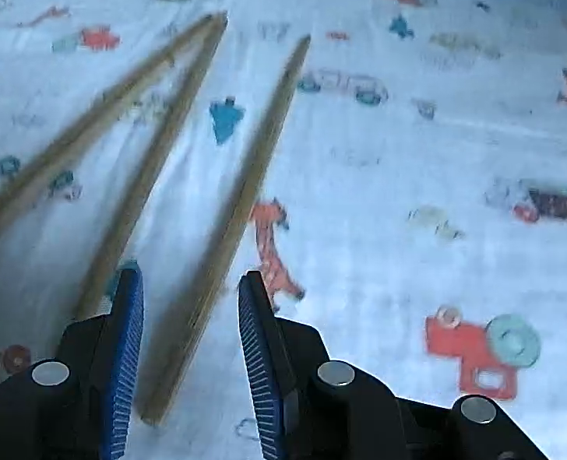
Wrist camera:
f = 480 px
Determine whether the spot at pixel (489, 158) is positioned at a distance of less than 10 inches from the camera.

yes

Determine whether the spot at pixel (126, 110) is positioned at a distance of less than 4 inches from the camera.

no

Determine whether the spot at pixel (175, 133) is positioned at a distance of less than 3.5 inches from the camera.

no

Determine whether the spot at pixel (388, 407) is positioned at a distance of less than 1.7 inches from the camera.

no

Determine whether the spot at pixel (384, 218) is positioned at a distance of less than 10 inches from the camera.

yes

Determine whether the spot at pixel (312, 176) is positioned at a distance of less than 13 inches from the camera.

yes

